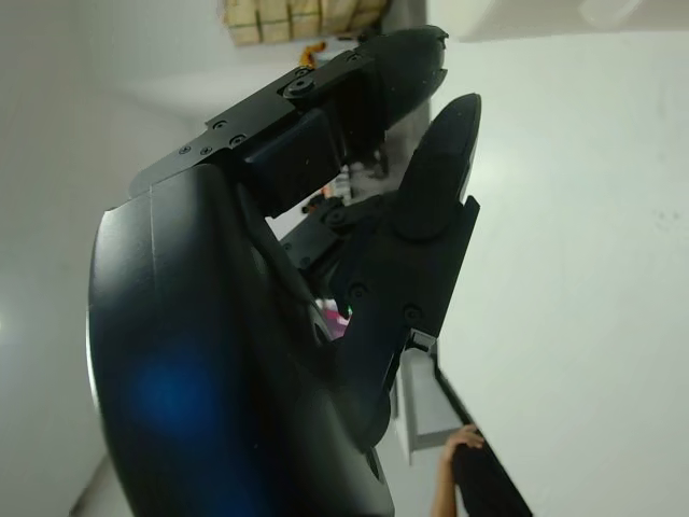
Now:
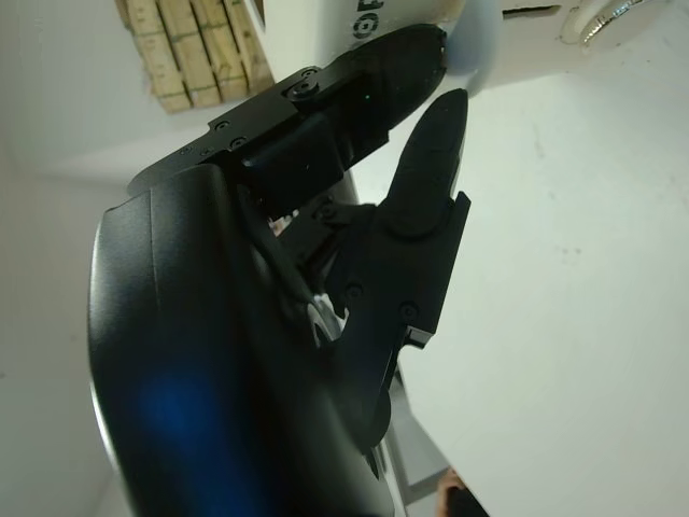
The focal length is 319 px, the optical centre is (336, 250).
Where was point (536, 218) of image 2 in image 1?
[639, 179]
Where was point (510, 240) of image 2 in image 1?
[603, 201]
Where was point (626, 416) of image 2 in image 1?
[679, 379]
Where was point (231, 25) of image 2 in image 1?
out of view
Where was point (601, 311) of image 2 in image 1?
[683, 277]
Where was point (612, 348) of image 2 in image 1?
[684, 313]
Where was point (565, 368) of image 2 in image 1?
[628, 331]
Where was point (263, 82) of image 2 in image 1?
[338, 21]
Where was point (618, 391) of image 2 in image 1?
[678, 355]
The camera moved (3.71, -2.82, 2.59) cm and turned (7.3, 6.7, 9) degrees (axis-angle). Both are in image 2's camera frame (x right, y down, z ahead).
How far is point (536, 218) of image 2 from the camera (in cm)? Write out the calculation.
In image 1: (639, 179)
Lens distortion: small
Corrected for the turn = (639, 179) rotated by (-7.3, -6.7, -9) degrees = (559, 187)
Shift in y = 187 - 218 = -31 px
Pixels from centre = 187 - 250 = -63 px
Depth = (focal length * move down - pixels from centre * move ahead) / shift = (319 * (-2.82) - (-63) * 2.59) / (-31) = (-899.58 - (-163.17)) / (-31) = -736.41 / (-31) = 23.8 cm
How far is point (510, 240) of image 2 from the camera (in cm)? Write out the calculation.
In image 1: (603, 201)
Lens distortion: small
Corrected for the turn = (603, 201) rotated by (-7.3, -6.7, -9) degrees = (535, 210)
Shift in y = 210 - 240 = -30 px
Pixels from centre = 210 - 250 = -40 px
Depth = (focal length * move down - pixels from centre * move ahead) / shift = (319 * (-2.82) - (-40) * 2.59) / (-30) = (-899.58 - (-103.6)) / (-30) = -795.98 / (-30) = 26.5 cm
